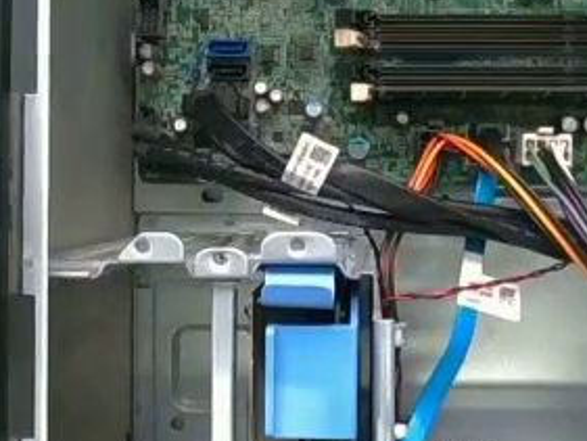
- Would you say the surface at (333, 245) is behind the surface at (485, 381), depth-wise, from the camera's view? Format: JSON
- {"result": false}
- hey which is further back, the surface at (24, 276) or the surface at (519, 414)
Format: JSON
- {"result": "surface at (519, 414)"}
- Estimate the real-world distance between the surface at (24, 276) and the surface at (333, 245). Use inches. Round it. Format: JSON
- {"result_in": 3}
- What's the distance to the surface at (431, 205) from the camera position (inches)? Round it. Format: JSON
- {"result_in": 10}
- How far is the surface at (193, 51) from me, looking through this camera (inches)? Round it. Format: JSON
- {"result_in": 13}
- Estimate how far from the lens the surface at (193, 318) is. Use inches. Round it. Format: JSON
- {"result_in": 14}
